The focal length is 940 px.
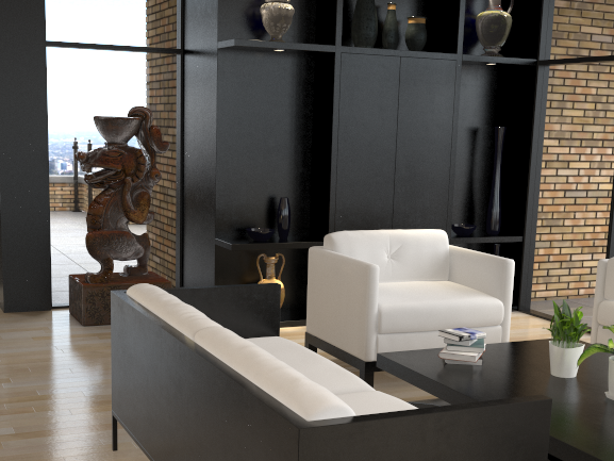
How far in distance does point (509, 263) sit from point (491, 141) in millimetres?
2596

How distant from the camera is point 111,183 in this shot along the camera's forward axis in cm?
698

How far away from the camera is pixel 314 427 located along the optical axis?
2.37 m

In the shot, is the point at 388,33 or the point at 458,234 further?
the point at 458,234

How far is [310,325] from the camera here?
5908 millimetres

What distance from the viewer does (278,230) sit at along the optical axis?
281 inches

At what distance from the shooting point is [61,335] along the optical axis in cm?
649

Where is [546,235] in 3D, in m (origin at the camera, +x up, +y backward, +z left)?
(-0.05, -7.65, -1.94)

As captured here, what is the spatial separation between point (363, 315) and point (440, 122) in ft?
8.39

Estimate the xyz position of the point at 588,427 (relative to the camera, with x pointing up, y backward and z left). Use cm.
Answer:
(-79, -370, -113)

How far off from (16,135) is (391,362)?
3.78 m

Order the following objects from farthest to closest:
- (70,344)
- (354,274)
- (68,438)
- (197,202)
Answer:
(197,202)
(70,344)
(354,274)
(68,438)

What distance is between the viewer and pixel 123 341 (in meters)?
3.99

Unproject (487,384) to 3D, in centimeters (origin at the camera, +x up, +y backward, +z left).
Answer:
(-71, -428, -83)

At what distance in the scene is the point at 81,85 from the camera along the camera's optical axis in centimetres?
736

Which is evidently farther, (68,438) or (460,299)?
(460,299)

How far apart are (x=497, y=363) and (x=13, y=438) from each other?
239cm

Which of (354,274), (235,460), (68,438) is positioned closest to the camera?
(235,460)

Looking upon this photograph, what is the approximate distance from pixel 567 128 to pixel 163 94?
320 cm

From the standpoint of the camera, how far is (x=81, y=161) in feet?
22.5

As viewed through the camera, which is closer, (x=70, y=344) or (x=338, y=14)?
(x=70, y=344)

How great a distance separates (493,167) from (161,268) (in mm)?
2922

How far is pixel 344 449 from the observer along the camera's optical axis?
242 centimetres
